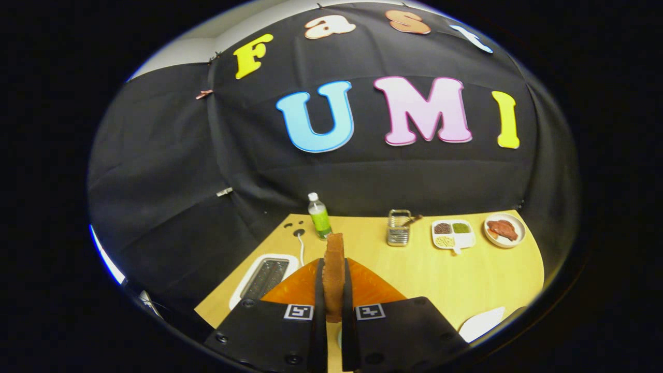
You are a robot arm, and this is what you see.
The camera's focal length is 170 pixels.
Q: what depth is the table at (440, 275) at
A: 0.349 metres
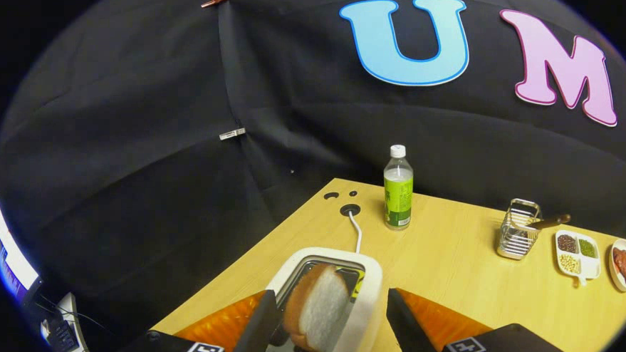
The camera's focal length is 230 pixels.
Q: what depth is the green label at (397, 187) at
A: 0.446 metres
